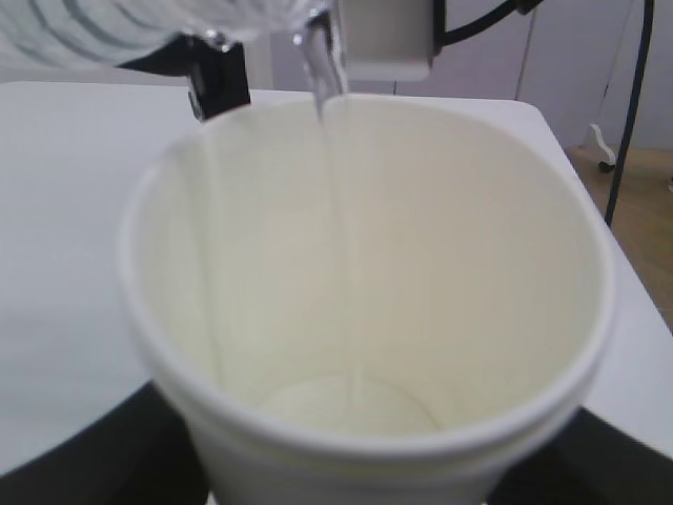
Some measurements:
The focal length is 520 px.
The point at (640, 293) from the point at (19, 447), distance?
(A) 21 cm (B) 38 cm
(B)

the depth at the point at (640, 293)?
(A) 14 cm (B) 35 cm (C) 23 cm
(B)

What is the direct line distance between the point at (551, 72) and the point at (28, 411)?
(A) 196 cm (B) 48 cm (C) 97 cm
(A)

